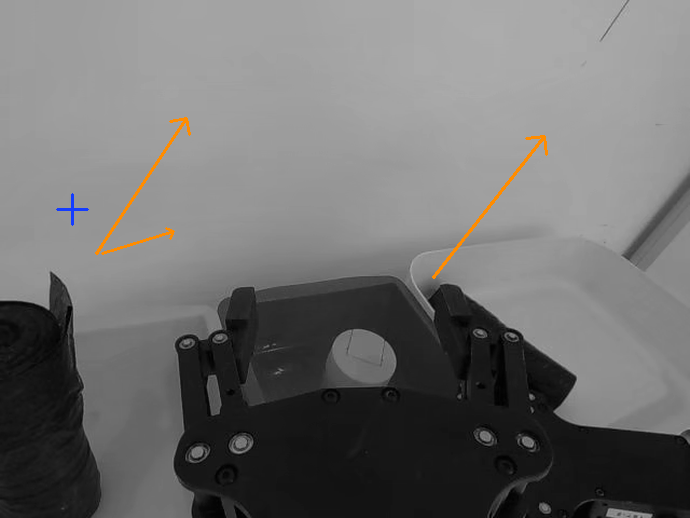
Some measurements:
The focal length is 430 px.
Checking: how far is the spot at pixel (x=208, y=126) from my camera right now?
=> Approximately 282 mm.
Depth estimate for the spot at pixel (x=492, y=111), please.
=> Approximately 416 mm.
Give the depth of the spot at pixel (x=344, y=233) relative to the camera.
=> Approximately 416 mm.
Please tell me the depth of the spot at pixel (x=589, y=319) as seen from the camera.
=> Approximately 602 mm.
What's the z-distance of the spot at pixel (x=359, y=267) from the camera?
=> Approximately 459 mm.
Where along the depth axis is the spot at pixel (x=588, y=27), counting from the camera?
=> Approximately 397 mm.
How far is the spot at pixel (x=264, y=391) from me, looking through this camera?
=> Approximately 366 mm.
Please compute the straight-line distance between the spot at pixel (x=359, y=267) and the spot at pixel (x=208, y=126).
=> Approximately 228 mm.
